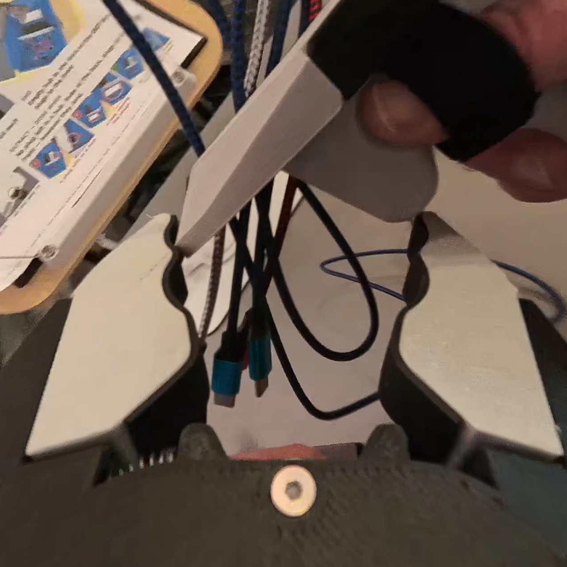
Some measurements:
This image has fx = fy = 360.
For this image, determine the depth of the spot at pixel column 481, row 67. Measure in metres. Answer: The camera is 0.071m from the spot at pixel column 481, row 67.
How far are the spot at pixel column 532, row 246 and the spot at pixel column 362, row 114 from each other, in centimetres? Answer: Approximately 22.7cm.
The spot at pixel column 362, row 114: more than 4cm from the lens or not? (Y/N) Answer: Y
